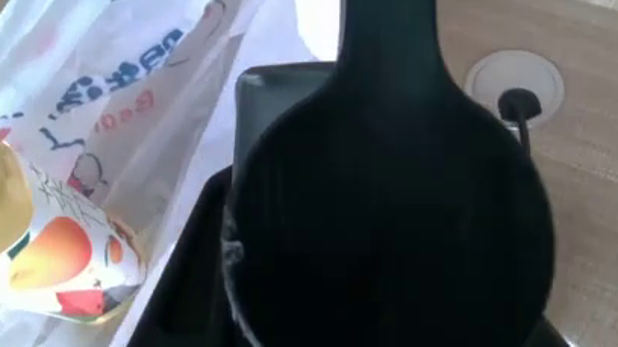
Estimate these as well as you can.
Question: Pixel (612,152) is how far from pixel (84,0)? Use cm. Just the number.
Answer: 31.4

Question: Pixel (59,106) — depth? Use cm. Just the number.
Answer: 28.3

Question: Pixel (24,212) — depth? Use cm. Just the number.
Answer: 20.4

